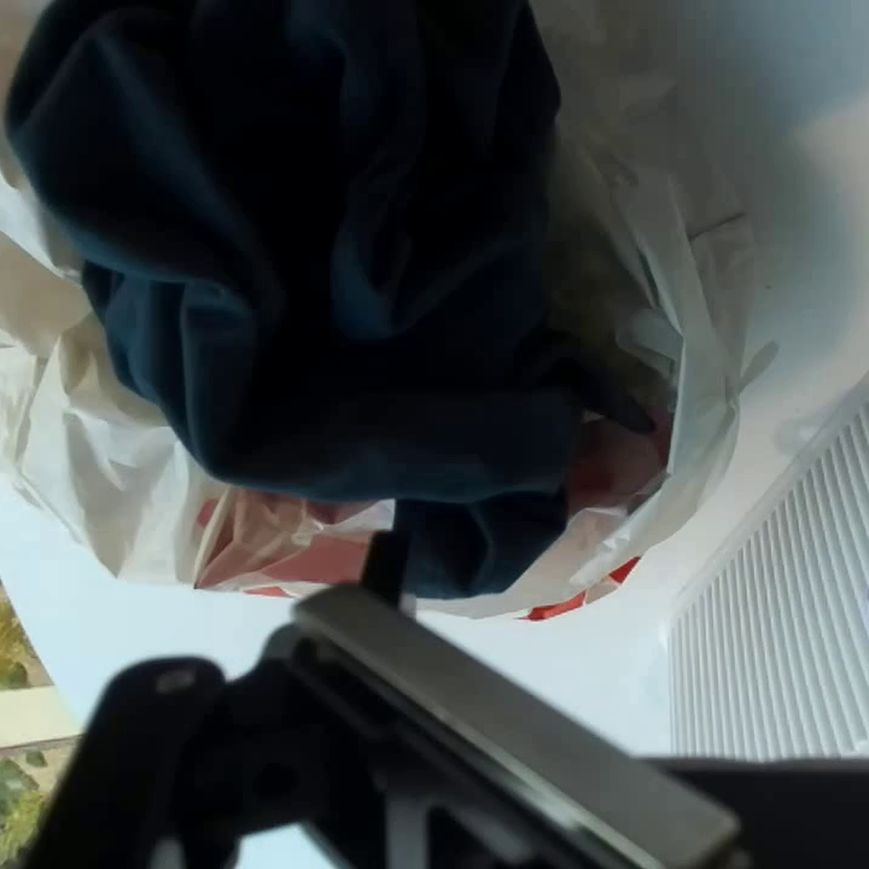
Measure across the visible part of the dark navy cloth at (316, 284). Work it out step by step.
Physical size ≈ 14.1 cm
Edge pixels: (108, 341), (545, 223)
Size in pixels = √((545 - 108)² + (341 - 223)²) = 453 px
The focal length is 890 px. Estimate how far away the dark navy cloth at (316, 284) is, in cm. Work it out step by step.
Distance from the camera = focal length · physical size / size in pixels = 890 · 14.1 / 453 = 27.7 cm
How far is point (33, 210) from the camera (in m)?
0.28
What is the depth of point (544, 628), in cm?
46.2
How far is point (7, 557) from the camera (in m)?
0.53
